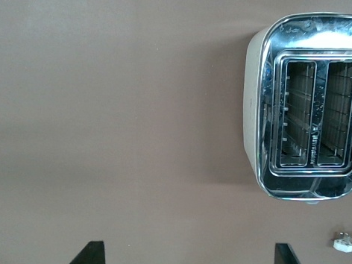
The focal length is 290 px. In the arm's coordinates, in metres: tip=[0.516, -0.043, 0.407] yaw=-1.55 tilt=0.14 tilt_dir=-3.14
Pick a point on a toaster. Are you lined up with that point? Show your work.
Toaster: pixel (313, 136)
Spot straight below the gripper: (204, 121)
Offset right in the image ≈ 0.147 m
Offset up in the image ≈ 0.012 m, ignoring height (the point only appears below the landing spot because of the viewpoint)
Image right, in the arm's axes = (cos(yaw), sin(yaw)) = (cos(-1.55), sin(-1.55)) = (0.021, -1.000)
Image up, in the arm's axes = (-sin(yaw), cos(yaw)) = (1.000, 0.021)
Move = offset right × image right + offset up × image up = 0.147 × (0.021, -1.000) + 0.012 × (1.000, 0.021) = (0.015, -0.147) m
New position = tip + move = (0.516, -0.043) + (0.015, -0.147) = (0.531, -0.190) m
Length of the move = √(0.015² + (-0.147)²) = 0.148 m
Lined up (within 0.02 m)? 0.148 ≥ 0.02, so no
